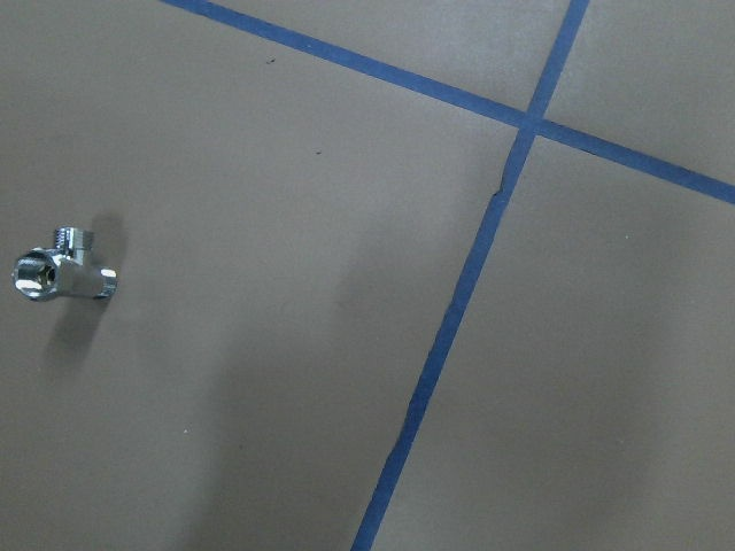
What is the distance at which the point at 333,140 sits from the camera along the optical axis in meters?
0.32

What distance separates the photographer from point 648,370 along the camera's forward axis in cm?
29.0

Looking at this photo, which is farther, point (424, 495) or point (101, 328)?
point (101, 328)

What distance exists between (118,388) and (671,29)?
38.4cm

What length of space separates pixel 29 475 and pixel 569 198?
0.35m

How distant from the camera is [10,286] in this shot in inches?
12.79

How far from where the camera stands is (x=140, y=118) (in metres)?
0.33

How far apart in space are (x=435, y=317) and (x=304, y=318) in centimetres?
7.5

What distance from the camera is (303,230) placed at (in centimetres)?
31.2

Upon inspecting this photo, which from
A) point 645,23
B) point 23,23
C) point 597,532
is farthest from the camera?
point 23,23

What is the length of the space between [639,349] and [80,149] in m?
0.35

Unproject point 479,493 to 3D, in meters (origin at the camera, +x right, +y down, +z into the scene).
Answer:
(0.061, 0.120, 0.292)

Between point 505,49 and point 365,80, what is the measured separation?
0.08m

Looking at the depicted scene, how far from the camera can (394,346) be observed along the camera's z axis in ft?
0.99

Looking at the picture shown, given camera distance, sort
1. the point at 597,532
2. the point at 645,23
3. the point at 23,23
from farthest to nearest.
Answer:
1. the point at 23,23
2. the point at 645,23
3. the point at 597,532

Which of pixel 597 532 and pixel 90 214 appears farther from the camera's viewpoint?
pixel 90 214

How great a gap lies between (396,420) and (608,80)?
0.23 m

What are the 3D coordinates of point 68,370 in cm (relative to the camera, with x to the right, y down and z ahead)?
(-18.0, 5.8, 31.7)

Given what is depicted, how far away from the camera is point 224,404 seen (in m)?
0.31

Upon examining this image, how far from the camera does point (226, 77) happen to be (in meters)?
0.33

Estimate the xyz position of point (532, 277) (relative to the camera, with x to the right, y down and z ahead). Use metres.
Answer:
(0.092, 0.002, 0.299)

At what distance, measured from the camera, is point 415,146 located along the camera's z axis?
31.1cm

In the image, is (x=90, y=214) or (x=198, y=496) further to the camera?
(x=90, y=214)
